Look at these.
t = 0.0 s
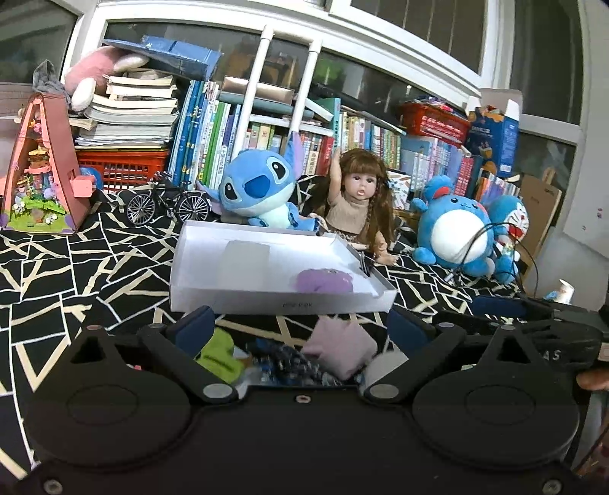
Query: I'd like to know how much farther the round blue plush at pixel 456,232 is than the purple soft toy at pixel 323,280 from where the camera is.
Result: 0.218 m
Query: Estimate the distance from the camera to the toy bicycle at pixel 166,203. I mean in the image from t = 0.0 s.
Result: 0.521 m
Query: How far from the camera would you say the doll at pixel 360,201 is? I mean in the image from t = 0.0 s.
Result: 0.594 m
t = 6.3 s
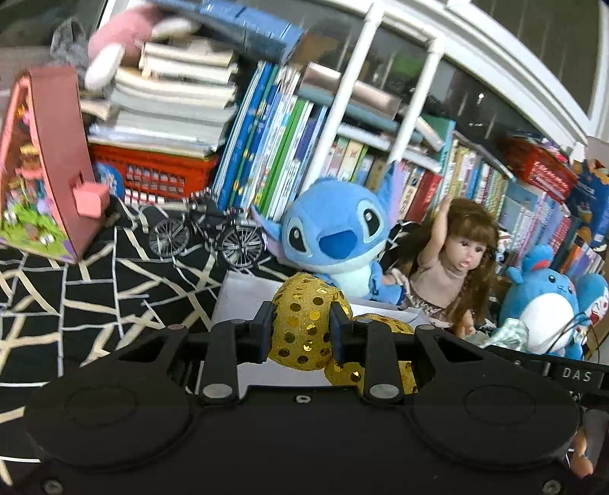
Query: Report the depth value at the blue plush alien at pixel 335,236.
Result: 0.341 m
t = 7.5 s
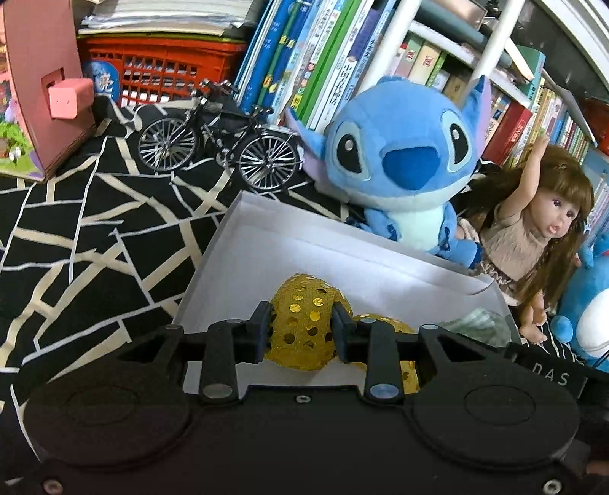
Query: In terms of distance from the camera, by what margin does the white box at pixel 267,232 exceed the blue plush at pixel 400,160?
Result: 0.039 m
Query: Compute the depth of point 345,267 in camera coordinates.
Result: 0.250 m
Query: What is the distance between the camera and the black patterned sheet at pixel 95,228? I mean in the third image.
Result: 0.188 m
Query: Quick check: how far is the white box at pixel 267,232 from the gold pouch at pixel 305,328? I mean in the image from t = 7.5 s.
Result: 0.129 m
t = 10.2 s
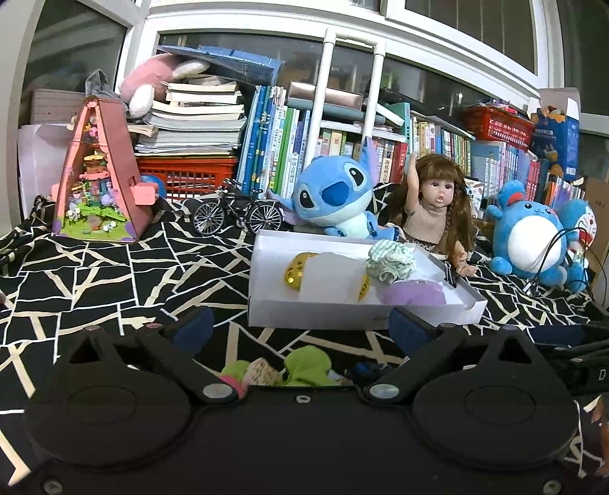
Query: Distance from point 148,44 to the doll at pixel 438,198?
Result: 0.885 m
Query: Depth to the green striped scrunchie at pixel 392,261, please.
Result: 0.358 m
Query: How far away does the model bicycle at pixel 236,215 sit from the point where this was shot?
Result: 0.528 m
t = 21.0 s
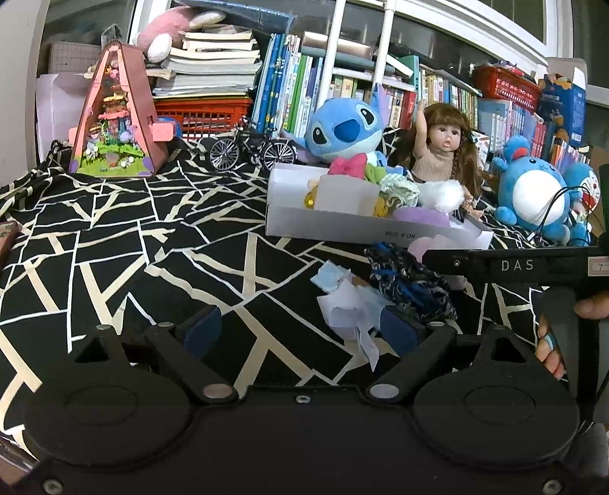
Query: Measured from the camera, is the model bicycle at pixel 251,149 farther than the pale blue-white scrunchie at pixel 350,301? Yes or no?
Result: yes
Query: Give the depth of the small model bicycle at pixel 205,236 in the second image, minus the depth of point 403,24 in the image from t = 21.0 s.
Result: -0.264 m
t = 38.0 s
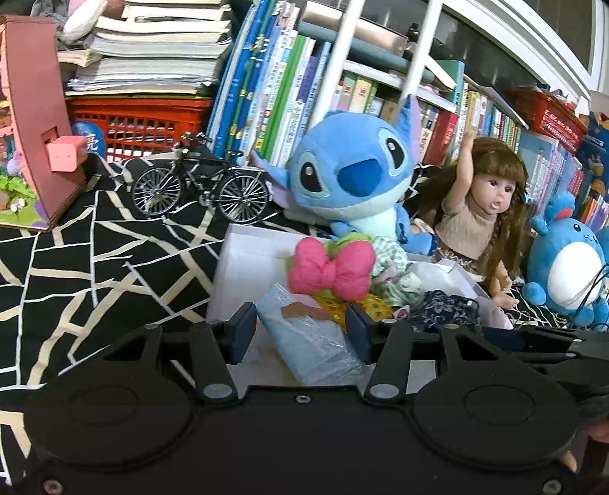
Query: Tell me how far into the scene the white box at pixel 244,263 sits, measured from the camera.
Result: 0.277 m
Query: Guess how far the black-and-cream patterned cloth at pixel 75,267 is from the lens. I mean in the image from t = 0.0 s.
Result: 0.300 m
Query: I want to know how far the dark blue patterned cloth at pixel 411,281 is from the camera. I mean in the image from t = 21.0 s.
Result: 0.172 m
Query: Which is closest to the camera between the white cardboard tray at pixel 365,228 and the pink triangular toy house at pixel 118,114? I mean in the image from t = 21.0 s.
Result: the white cardboard tray
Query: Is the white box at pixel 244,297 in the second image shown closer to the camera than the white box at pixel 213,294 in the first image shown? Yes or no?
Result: no
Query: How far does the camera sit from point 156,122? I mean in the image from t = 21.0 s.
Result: 0.438 m
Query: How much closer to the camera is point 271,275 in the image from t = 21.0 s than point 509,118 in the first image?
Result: 0.434 m
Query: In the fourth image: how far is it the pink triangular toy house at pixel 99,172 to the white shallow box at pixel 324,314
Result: 0.422 m
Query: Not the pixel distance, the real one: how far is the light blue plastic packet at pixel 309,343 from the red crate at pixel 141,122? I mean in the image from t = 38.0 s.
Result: 0.341 m
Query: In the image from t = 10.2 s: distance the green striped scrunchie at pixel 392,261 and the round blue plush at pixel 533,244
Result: 0.409 m
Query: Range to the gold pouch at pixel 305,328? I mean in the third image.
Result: 0.132 m
